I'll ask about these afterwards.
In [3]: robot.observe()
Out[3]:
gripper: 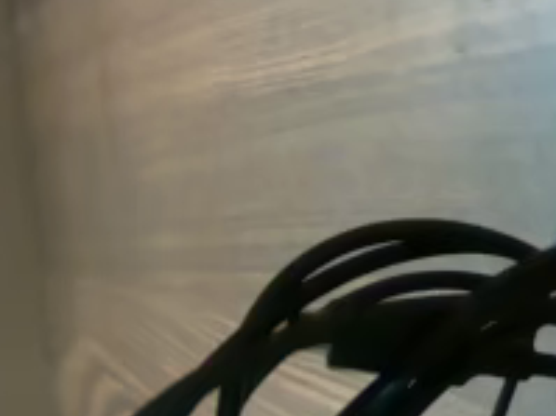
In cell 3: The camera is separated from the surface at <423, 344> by 5 inches.
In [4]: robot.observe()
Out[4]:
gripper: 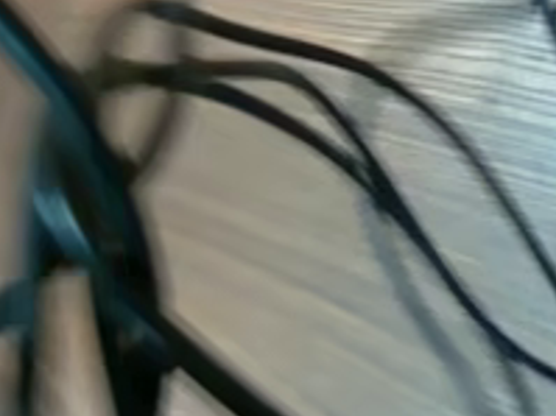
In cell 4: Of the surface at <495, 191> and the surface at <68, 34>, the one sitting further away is the surface at <68, 34>.
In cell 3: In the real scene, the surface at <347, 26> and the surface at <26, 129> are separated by 22 inches, point to point.
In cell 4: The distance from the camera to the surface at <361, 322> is 12 inches.
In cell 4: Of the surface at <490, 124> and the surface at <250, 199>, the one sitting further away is the surface at <250, 199>.
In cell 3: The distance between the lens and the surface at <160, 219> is 23 inches.
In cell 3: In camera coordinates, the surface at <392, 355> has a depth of 5 inches.
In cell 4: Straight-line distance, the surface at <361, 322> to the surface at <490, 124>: 3 inches.
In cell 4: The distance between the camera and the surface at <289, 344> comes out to 14 inches.
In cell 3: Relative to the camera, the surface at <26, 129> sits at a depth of 35 inches.
